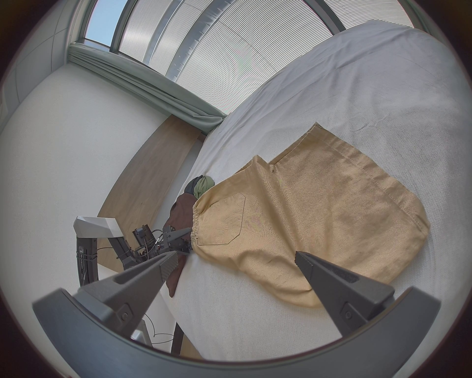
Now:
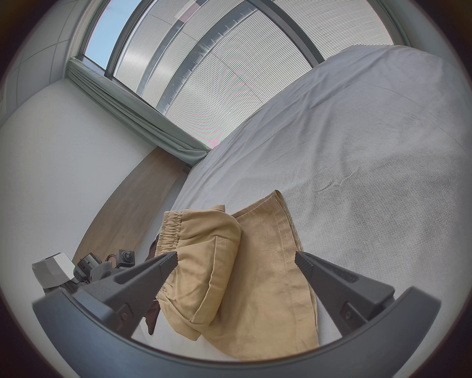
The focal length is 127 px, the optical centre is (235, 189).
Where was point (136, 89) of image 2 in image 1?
[142, 61]
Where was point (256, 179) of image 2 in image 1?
[287, 129]
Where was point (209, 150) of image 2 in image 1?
[225, 116]
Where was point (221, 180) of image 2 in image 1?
[245, 137]
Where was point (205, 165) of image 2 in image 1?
[224, 129]
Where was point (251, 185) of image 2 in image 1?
[282, 134]
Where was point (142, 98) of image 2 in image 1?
[151, 67]
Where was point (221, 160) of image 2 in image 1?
[242, 121]
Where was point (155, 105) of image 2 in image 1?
[164, 74]
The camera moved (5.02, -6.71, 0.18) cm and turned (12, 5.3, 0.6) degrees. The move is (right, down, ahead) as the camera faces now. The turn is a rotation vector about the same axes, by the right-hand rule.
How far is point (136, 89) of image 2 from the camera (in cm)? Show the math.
In image 1: (142, 61)
Lens distortion: too large to triangulate
Depth by eye: about 91.7 cm
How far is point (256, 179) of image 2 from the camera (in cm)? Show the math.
In image 1: (287, 129)
Lens distortion: too large to triangulate
Depth by eye: about 34.4 cm
